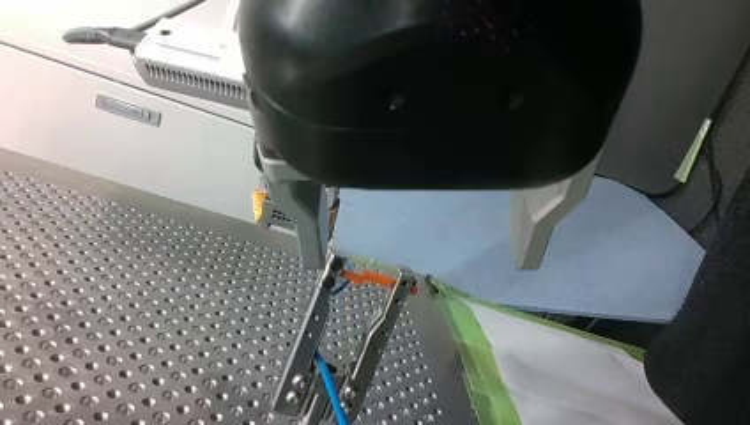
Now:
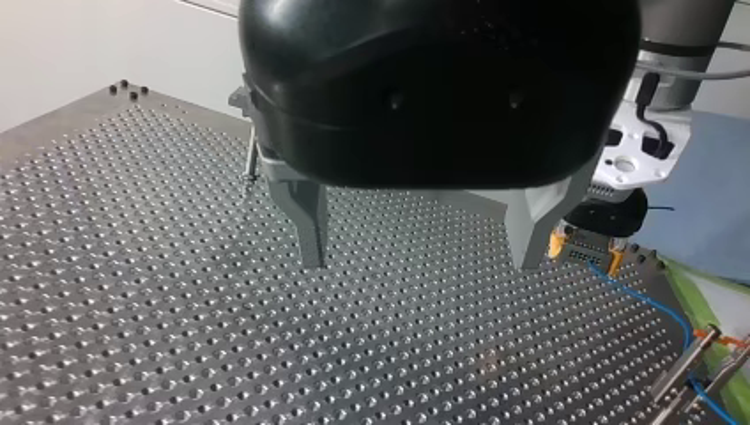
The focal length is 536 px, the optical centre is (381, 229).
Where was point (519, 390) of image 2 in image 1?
out of view
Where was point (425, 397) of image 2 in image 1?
out of view
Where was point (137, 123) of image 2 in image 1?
out of view
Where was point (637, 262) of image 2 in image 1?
[408, 290]
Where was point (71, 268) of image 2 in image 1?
out of view
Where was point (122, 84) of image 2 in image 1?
out of view
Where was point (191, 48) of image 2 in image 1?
out of view
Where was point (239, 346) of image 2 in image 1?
out of view
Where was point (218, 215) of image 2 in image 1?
out of view
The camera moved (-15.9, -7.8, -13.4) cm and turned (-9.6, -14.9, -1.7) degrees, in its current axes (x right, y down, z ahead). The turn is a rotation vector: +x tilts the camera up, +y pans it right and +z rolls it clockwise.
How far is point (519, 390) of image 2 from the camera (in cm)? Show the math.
Match in image 1: out of view, so can't triangulate
Depth by eye ≈ 46.5 cm
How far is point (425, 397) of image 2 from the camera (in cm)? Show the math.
Match in image 1: out of view, so can't triangulate
Depth by eye ≈ 43.2 cm
